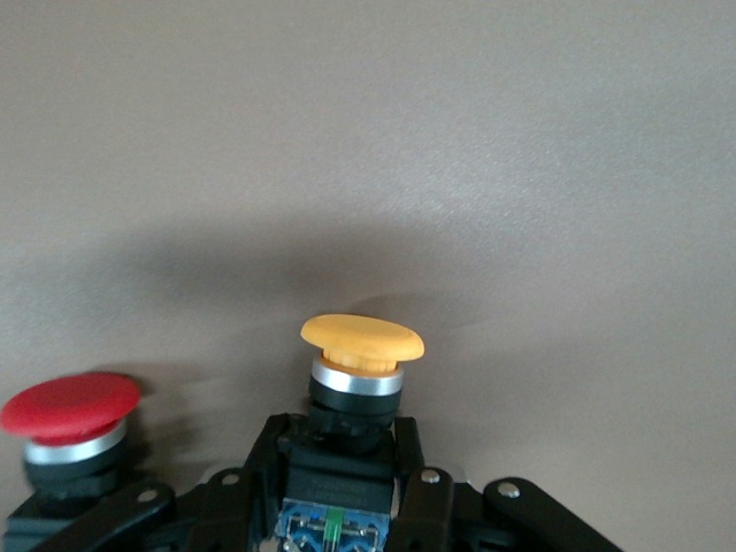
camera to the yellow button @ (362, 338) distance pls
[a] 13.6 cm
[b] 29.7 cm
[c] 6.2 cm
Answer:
[a] 13.6 cm
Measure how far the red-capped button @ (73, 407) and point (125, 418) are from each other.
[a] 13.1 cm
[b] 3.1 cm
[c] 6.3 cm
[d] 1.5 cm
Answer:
[b] 3.1 cm
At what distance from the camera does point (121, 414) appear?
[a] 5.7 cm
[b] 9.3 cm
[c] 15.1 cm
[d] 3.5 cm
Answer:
[c] 15.1 cm
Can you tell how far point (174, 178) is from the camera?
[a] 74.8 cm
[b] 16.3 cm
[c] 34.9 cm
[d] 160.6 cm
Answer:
[b] 16.3 cm
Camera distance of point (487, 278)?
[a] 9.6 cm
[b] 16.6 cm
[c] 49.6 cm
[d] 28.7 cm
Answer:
[b] 16.6 cm
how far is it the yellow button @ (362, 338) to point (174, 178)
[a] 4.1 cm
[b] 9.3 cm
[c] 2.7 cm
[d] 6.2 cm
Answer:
[b] 9.3 cm
